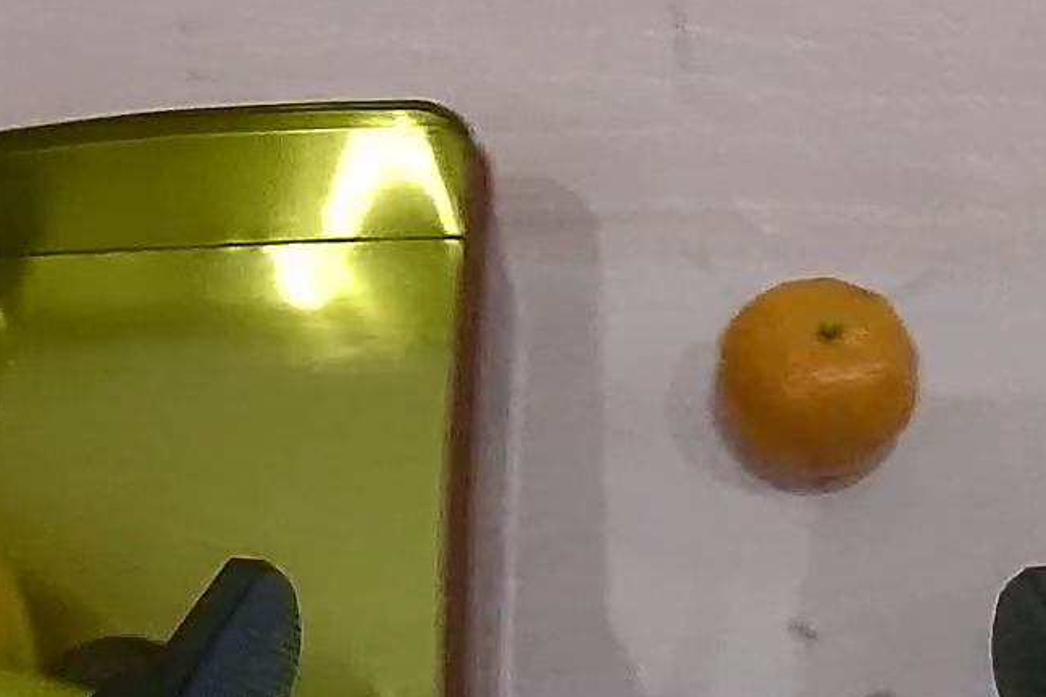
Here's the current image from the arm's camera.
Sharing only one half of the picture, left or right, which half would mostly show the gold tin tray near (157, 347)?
Left.
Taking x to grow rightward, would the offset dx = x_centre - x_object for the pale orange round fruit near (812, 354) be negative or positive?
Negative.
